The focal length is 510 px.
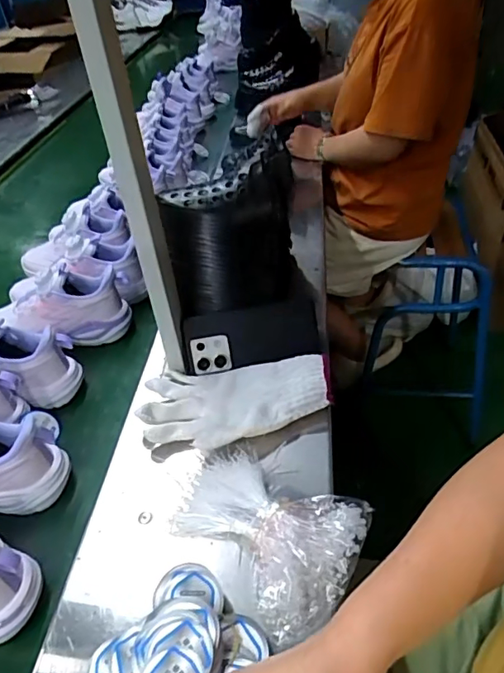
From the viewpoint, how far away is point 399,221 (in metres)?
1.02

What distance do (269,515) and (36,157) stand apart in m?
1.22

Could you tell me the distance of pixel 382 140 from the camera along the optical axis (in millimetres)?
913

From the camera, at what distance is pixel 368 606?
31.3 centimetres

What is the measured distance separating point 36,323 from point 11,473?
26.5cm

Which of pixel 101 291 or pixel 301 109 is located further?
pixel 301 109

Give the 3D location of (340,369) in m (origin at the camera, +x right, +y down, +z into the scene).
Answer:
(0.244, 0.090, 1.397)

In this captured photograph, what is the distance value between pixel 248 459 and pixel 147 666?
19.9 centimetres

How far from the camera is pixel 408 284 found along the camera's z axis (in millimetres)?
1575

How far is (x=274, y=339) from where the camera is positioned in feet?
2.08

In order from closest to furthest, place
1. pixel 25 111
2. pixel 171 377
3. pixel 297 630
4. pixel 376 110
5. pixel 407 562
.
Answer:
pixel 407 562, pixel 297 630, pixel 171 377, pixel 376 110, pixel 25 111

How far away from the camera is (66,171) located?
4.179 ft

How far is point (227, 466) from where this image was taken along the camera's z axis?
19.88 inches

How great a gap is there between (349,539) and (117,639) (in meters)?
0.20

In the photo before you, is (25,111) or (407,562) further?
(25,111)

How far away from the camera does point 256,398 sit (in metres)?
0.57

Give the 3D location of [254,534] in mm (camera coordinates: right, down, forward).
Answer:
(3, 173, 445)

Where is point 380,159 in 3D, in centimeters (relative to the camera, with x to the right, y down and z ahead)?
(24.2, -33.2, 95.7)

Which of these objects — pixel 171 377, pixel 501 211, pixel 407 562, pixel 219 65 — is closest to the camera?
pixel 407 562

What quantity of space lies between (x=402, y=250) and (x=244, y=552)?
80.6 centimetres

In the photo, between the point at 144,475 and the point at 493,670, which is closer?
the point at 493,670

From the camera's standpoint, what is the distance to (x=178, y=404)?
57.4 centimetres

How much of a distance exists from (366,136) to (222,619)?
82.6 centimetres
